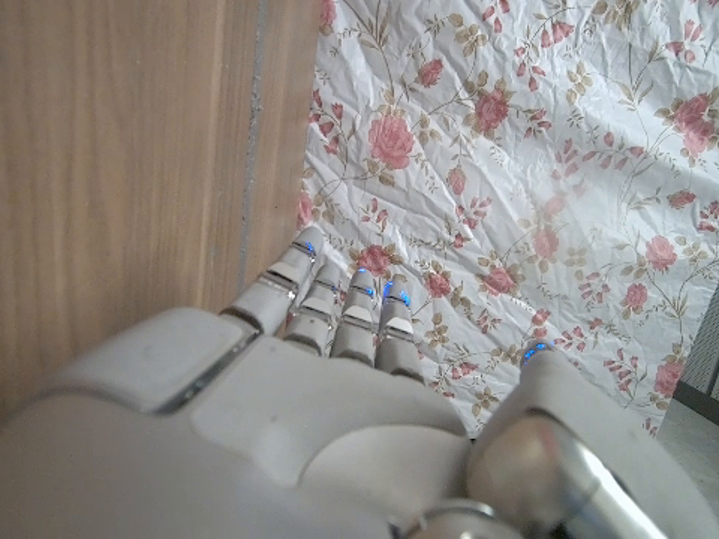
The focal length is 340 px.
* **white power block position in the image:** Not visible.
* **spatial distance the floral curtain at (577, 165) to the point at (563, 41):** 18 cm.
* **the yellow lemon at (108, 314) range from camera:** No yellow lemon in view.
